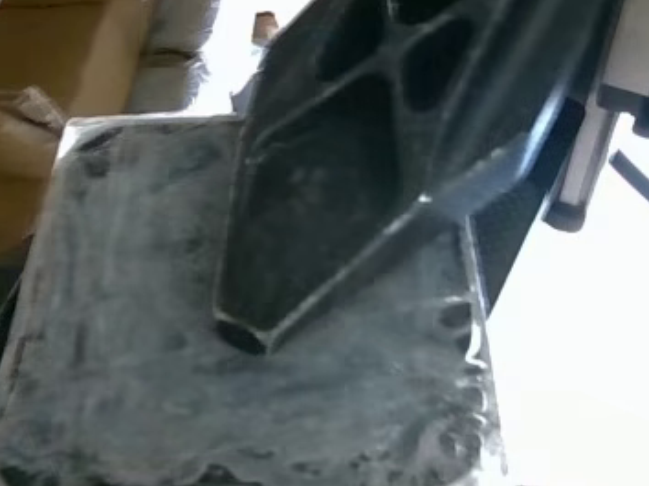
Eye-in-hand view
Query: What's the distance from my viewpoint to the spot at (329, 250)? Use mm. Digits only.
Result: 68
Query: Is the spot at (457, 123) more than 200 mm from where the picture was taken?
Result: no
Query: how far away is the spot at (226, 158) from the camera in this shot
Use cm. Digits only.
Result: 7.9
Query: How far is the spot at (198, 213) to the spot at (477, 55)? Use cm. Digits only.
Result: 3.2
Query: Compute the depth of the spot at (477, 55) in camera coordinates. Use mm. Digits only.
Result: 70
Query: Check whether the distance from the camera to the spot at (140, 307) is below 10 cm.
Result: yes
